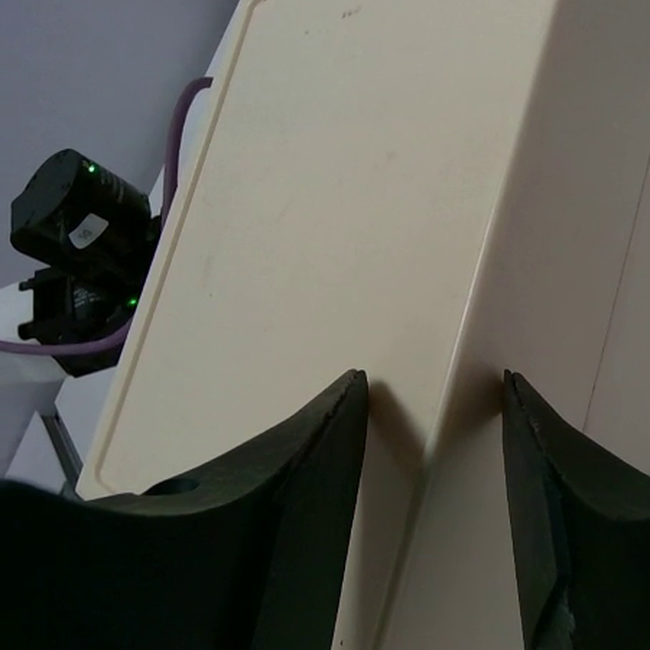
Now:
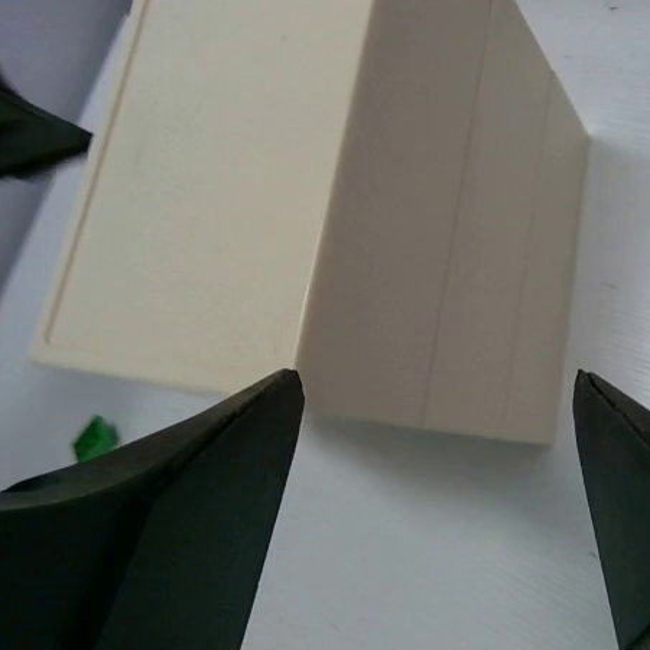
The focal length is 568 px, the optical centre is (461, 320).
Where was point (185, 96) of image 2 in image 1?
[265, 198]
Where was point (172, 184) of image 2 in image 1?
[240, 317]
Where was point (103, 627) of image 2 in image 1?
on the gripper
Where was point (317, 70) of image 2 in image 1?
[429, 215]
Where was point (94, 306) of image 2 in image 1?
[147, 447]
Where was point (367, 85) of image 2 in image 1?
[499, 263]
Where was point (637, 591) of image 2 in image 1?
on the gripper
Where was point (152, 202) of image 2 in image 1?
[217, 334]
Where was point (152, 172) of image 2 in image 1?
[220, 291]
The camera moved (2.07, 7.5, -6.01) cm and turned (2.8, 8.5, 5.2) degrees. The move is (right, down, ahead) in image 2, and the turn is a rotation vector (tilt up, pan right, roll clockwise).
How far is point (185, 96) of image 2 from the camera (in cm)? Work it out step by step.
Match in image 1: (265, 198)
Lens distortion: small
Corrected for the turn = (265, 198) rotated by (-2.8, -8.5, -5.2) degrees = (157, 243)
Shift in y = 243 − 96 = 147 px
Pixels from centre = 243 − 320 = -77 px
Depth = (focal length × move down − pixels from centre × move ahead) / shift = (568 × 7.5 − (-77) × (-6.01)) / 147 = (4260 − 462.77) / 147 = 3797.23 / 147 = 25.8 cm
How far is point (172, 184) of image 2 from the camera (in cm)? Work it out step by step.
Match in image 1: (240, 317)
Lens distortion: small
Corrected for the turn = (240, 317) rotated by (-2.8, -8.5, -5.2) degrees = (138, 371)
Shift in y = 371 − 184 = 187 px
Pixels from centre = 371 − 320 = 51 px
Depth = (focal length × move down − pixels from centre × move ahead) / shift = (568 × 7.5 − 51 × (-6.01)) / 187 = (4260 − (-306.51)) / 187 = 4566.51 / 187 = 24.4 cm
